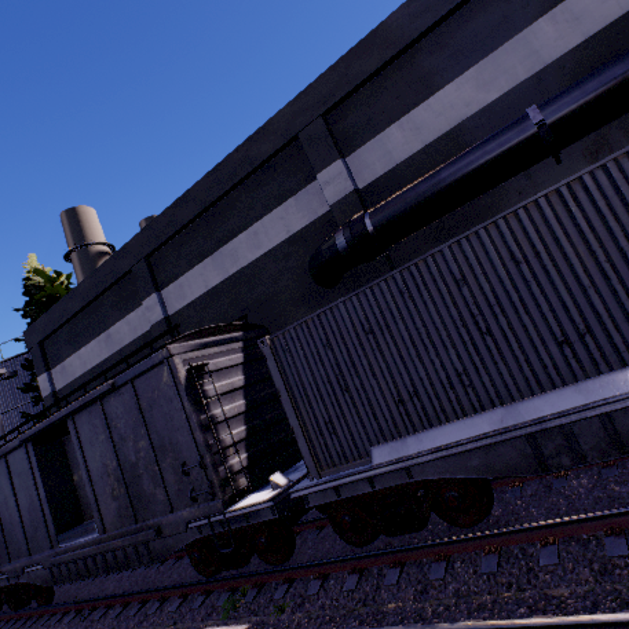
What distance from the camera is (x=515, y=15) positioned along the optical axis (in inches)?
374

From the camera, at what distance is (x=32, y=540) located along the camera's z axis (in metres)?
13.1

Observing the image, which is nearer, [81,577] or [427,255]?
[427,255]

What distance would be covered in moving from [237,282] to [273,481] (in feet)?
25.6

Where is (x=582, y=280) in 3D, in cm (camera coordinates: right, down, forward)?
(337, -44, 534)

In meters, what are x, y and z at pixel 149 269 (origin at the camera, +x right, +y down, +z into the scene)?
(-6.28, -1.81, 17.11)

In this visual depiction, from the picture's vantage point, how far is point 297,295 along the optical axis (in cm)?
1361

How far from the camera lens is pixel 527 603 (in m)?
4.97

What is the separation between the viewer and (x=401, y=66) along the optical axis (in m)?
11.1

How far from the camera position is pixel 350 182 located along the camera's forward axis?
1201cm

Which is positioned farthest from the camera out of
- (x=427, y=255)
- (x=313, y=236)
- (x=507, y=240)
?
(x=313, y=236)

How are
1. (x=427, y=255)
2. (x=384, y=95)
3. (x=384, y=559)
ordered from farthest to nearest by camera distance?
(x=384, y=95), (x=384, y=559), (x=427, y=255)

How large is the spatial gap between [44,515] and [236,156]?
11.6 metres

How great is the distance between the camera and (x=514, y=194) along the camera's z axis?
32.6 feet

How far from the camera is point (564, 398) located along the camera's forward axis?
550 centimetres

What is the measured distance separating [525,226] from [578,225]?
624 millimetres

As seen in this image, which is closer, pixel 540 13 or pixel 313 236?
pixel 540 13

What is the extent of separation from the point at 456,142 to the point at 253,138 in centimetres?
640

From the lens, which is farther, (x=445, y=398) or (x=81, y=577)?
(x=81, y=577)

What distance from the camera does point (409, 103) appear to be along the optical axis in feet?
36.3

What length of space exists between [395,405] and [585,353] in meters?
2.79

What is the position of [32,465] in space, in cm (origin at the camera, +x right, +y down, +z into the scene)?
(-768, 408, 1276)

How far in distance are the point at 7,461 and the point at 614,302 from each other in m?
15.7
